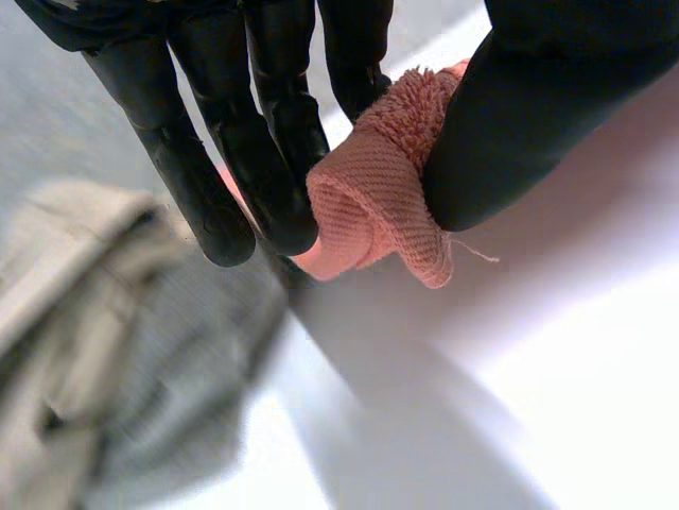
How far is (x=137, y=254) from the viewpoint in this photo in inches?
10.53

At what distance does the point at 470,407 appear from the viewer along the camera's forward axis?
0.20 meters

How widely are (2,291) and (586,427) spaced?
0.33 m

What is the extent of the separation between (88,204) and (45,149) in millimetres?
425

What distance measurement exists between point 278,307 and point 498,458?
0.615 ft

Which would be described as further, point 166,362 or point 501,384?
point 166,362

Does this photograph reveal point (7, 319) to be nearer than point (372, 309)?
Yes

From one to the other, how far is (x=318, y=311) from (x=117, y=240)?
0.14m

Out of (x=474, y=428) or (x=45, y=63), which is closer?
(x=474, y=428)

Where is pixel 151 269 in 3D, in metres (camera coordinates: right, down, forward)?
(-0.127, 0.007, 0.277)

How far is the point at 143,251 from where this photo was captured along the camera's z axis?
0.888 ft

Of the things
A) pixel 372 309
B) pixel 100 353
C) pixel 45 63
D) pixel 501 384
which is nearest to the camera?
pixel 501 384

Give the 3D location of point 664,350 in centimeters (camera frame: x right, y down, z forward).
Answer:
(14.1, 4.0, 17.9)

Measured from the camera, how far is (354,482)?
20.1 cm

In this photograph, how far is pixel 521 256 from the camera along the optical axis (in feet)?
0.83

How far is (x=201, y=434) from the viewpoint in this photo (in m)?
0.27

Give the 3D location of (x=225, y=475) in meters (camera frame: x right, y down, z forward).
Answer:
(-0.066, 0.124, 0.238)

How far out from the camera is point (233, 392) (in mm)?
274

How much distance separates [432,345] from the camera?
0.24 meters

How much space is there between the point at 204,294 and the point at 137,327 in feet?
0.15

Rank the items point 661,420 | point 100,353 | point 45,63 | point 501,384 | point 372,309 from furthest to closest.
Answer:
point 45,63
point 372,309
point 100,353
point 501,384
point 661,420

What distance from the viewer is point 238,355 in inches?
10.69

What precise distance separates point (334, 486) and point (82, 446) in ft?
0.52
